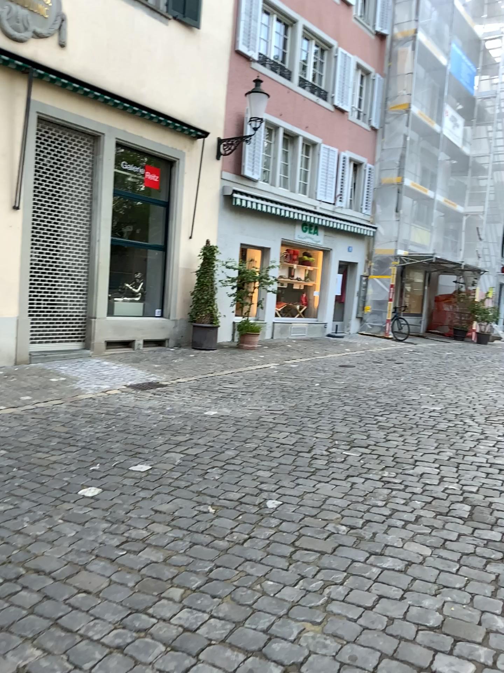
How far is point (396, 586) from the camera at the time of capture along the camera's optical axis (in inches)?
99.7

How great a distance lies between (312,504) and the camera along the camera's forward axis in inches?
138

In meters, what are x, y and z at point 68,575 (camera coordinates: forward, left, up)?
(2.65, 0.88, -1.14)

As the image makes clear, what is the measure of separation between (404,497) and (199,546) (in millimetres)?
1446

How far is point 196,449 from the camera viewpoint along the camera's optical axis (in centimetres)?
472

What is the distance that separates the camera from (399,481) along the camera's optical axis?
3.93 m

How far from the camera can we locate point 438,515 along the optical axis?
3334 mm

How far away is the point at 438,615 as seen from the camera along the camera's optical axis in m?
2.32

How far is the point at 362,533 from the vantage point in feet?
10.1

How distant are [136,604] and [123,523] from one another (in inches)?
34.5

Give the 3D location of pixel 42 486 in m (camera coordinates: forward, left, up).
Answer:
(3.85, 1.45, -1.04)

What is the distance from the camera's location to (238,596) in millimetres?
2447

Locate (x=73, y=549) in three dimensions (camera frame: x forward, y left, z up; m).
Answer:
(2.92, 0.94, -1.12)

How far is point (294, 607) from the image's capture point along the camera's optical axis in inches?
93.0
